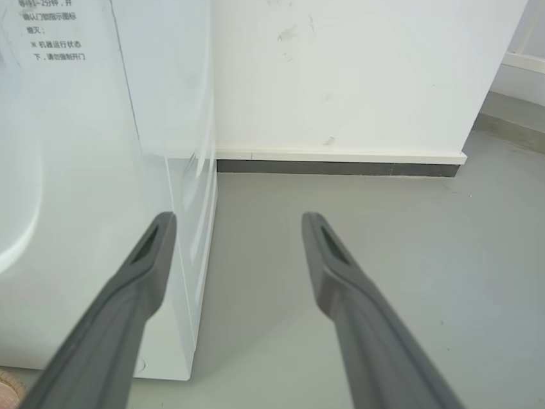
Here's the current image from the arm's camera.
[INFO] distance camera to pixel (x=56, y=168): 21.3 cm
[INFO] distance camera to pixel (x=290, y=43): 73.6 cm
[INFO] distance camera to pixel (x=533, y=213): 84.5 cm
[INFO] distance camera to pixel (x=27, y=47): 16.2 cm
